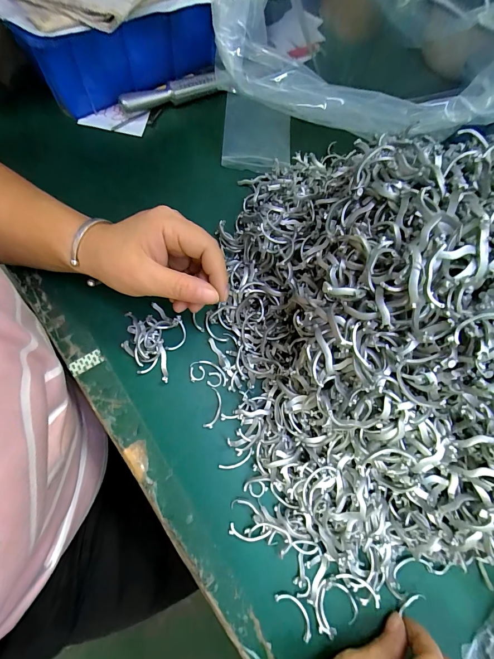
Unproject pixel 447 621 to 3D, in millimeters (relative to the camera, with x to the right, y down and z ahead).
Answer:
(157, 230, 244)

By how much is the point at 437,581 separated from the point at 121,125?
558mm

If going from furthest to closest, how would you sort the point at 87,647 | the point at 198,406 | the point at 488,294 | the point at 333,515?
the point at 87,647, the point at 198,406, the point at 333,515, the point at 488,294

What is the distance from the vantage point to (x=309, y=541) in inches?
9.43

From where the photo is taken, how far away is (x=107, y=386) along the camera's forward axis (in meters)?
0.27

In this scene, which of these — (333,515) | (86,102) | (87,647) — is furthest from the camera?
(87,647)

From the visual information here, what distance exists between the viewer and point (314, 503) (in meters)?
0.23

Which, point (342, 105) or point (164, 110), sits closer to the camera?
point (342, 105)

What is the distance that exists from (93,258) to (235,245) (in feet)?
0.47

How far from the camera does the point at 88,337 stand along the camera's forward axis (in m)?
0.28

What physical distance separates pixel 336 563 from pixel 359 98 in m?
0.36

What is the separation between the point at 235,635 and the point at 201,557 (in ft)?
0.18

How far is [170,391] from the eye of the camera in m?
0.28

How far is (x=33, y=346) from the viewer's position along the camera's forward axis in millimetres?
218

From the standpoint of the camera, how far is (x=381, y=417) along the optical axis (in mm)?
190

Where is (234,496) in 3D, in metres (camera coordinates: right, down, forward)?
(-0.010, 0.136, 0.253)

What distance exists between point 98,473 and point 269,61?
1.409ft

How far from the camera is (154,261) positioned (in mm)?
226

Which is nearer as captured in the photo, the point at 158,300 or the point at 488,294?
the point at 488,294

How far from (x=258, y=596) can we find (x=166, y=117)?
19.32 inches

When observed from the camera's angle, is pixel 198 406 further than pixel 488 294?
Yes

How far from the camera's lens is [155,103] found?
371 millimetres

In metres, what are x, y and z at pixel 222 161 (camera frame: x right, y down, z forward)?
(-0.028, -0.197, 0.364)
